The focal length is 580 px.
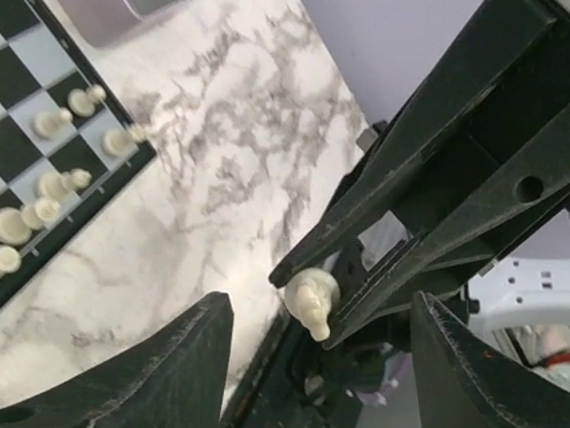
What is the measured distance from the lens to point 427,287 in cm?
20.7

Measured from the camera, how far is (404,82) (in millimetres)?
746

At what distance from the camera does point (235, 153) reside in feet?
1.754

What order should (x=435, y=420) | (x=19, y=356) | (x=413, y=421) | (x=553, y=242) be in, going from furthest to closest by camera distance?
(x=553, y=242) > (x=413, y=421) > (x=19, y=356) > (x=435, y=420)

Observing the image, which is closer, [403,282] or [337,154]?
[403,282]

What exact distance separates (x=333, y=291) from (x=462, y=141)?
0.252 ft

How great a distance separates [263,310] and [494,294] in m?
0.198

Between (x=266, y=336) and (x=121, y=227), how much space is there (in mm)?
164

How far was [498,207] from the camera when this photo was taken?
0.181m

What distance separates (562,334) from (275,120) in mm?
725

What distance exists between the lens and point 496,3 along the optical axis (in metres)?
0.182

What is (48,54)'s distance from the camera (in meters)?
0.387

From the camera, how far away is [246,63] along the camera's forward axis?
58.0cm

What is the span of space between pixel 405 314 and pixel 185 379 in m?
0.421

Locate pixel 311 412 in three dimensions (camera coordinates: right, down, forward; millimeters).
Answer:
(25, 180, 521)

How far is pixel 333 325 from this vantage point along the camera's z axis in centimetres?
18.1

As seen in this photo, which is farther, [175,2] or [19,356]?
[175,2]

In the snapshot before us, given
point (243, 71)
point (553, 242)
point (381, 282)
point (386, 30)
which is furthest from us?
point (553, 242)

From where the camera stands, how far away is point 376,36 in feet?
2.376

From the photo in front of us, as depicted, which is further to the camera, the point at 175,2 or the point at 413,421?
the point at 413,421

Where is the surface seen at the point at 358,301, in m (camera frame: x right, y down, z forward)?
(0.023, 0.027, 0.179)

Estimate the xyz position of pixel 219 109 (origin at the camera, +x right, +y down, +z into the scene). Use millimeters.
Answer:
(-57, -93, 531)

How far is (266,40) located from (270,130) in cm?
10.3
